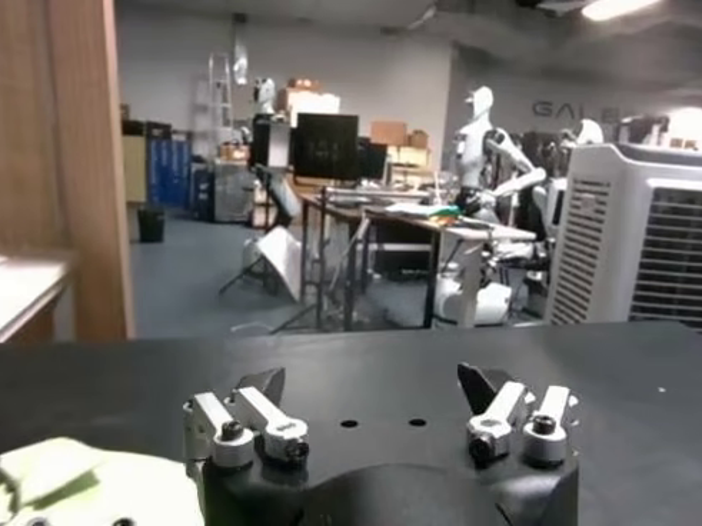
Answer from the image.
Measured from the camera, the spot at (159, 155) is 7.33 m away.
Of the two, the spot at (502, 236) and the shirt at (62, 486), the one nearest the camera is the shirt at (62, 486).
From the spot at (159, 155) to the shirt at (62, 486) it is 7.77 m.
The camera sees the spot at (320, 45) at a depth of 7.25 m.
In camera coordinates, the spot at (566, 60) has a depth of 7.32 m.
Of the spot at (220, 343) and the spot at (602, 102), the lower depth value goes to the spot at (220, 343).
